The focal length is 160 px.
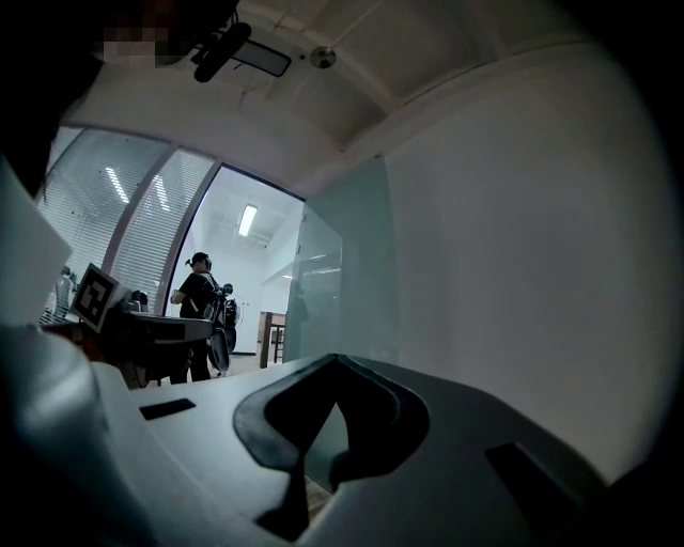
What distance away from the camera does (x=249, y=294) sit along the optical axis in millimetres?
4234

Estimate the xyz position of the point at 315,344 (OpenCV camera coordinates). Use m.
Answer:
(-0.154, 0.449, 1.002)

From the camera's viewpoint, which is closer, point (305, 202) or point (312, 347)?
point (312, 347)

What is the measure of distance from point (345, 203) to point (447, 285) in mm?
880

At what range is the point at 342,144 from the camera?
219.5 cm

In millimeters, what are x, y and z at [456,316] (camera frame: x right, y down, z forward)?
(509, 177, 600)

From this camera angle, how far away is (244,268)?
4.22 m

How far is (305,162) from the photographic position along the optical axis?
5.353 feet

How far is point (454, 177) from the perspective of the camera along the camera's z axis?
0.70m

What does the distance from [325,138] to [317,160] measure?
25.17 inches

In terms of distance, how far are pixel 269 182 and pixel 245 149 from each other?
1.439 ft

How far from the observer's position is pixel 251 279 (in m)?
4.33

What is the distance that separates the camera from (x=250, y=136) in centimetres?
122.2

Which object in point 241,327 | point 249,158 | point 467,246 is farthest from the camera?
point 241,327

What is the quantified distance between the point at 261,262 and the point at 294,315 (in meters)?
3.96

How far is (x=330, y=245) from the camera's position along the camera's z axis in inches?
44.61

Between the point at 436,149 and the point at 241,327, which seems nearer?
the point at 436,149

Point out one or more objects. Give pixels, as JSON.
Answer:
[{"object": "person", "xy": [201, 310]}]
